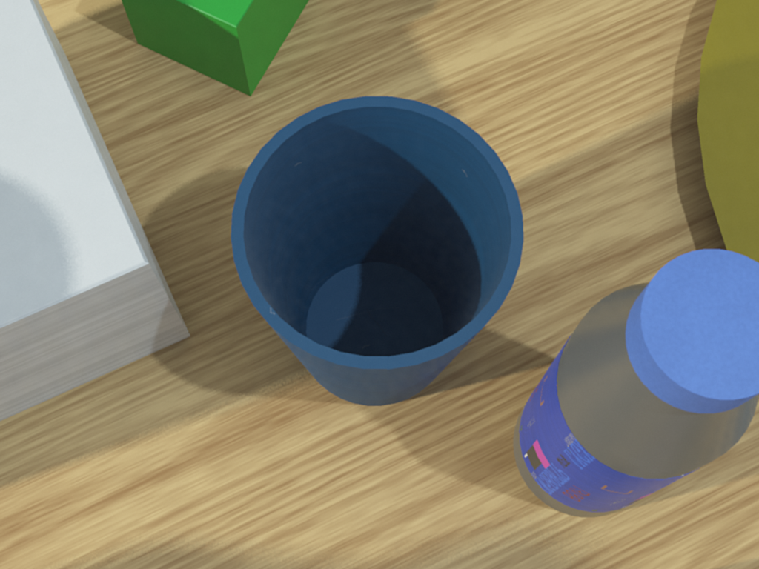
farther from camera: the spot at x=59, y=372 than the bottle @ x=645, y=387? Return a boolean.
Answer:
True
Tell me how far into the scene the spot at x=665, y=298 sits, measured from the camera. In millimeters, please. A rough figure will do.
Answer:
It's 211 millimetres away.
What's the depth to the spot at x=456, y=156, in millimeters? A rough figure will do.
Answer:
It's about 281 millimetres away.
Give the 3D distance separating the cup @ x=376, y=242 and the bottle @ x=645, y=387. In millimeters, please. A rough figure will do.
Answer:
134 millimetres or so.
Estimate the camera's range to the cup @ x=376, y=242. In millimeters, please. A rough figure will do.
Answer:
Around 341 millimetres.
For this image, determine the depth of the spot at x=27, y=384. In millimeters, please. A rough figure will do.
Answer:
Somewhere near 322 millimetres.
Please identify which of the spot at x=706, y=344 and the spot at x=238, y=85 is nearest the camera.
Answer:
Should be the spot at x=706, y=344.
